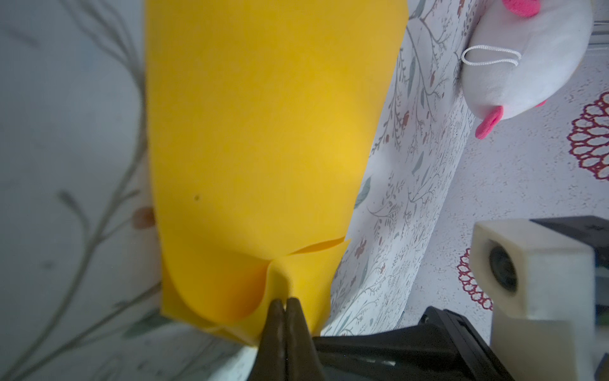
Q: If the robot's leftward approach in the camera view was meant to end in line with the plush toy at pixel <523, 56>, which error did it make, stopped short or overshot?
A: overshot
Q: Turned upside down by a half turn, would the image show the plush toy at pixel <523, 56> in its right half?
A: no
